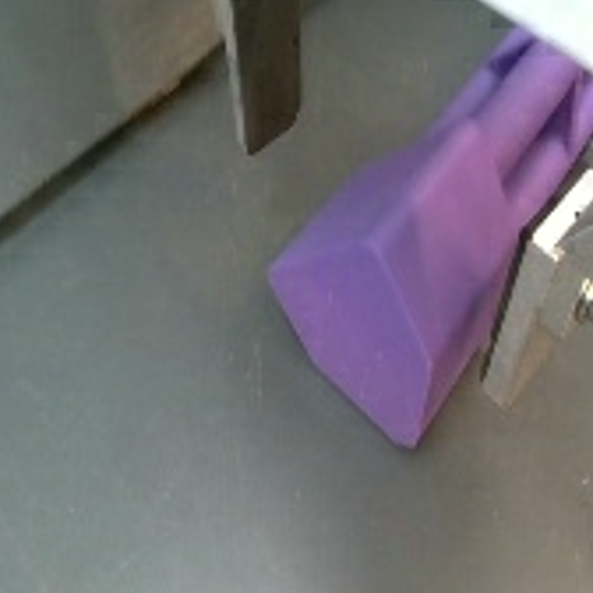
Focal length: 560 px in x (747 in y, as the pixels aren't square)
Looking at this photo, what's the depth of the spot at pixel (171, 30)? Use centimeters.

22.1 centimeters

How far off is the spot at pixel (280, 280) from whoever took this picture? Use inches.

6.2 inches

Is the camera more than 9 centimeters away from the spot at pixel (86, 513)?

yep

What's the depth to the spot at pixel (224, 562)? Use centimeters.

14.6 centimeters

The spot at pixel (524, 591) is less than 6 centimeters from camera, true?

nope

